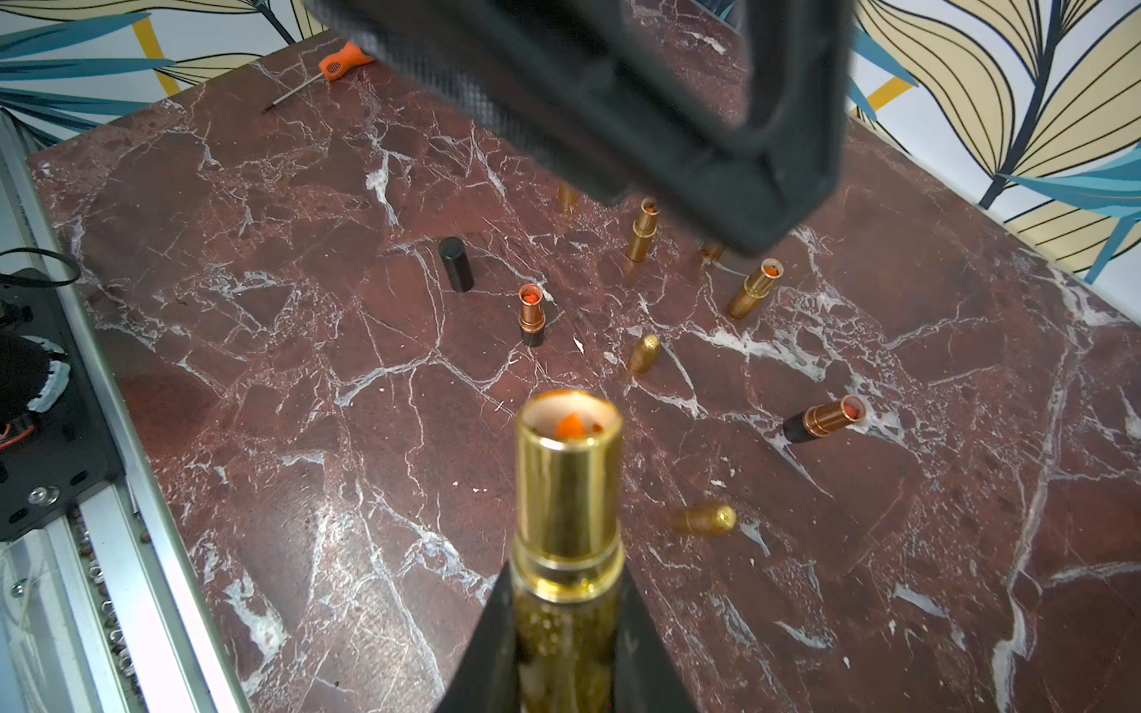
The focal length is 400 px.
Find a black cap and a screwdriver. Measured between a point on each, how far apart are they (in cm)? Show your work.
Black cap: pixel (453, 256), depth ~ 30.9 cm
Screwdriver: pixel (330, 68), depth ~ 43.0 cm
Offset across the image ~ 27.1 cm
Depth offset = 43.0 - 30.9 = 12.1 cm
Distance = sqrt(offset across the image**2 + depth offset**2) = sqrt(27.1**2 + 12.1**2) = 29.7 cm
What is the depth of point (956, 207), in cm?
40.5
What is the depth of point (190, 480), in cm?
28.3
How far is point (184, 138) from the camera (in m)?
0.399
